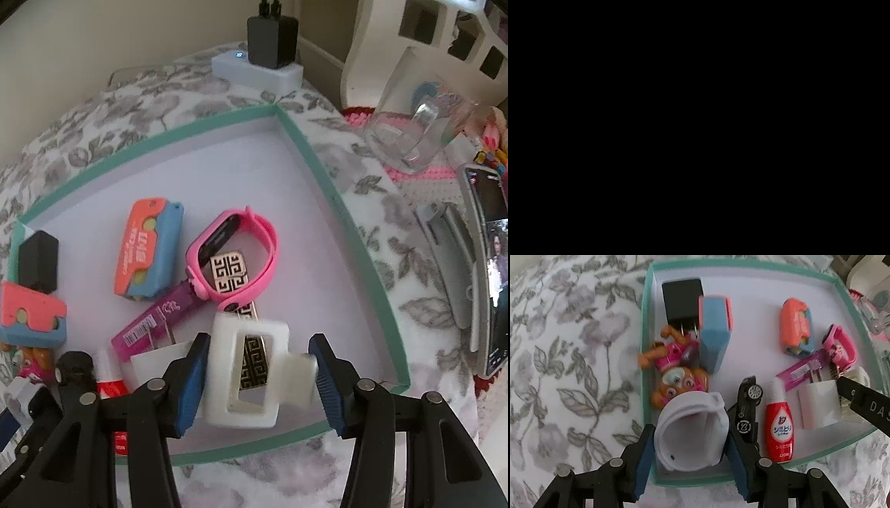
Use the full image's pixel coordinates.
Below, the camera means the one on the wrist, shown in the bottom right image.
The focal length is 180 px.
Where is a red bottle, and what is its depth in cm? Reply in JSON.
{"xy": [778, 424], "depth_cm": 13.5}
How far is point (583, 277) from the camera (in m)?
0.225
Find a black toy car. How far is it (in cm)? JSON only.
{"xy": [747, 403], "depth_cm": 13.1}
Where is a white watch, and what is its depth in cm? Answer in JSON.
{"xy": [689, 433], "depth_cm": 12.3}
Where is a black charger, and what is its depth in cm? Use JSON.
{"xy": [682, 302], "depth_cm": 16.0}
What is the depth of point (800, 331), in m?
0.155
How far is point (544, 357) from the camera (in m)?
0.186
